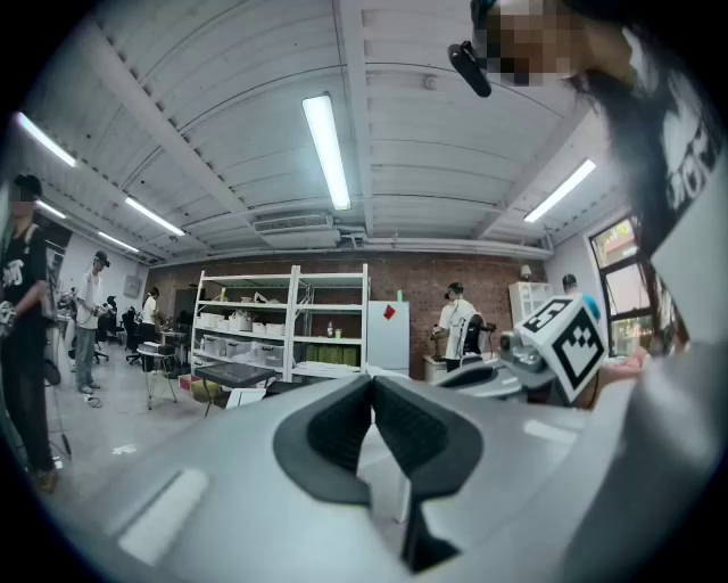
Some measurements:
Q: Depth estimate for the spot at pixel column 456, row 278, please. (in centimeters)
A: 285.8 cm
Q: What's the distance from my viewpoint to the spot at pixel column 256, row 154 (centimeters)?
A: 141.7 cm
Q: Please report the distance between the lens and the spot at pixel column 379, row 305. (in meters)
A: 2.189 m
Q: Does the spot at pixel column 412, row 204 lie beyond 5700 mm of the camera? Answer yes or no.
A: No
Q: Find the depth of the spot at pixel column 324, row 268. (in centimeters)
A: 302.3 cm
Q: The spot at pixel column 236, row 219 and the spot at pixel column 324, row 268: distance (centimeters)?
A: 188.1 cm
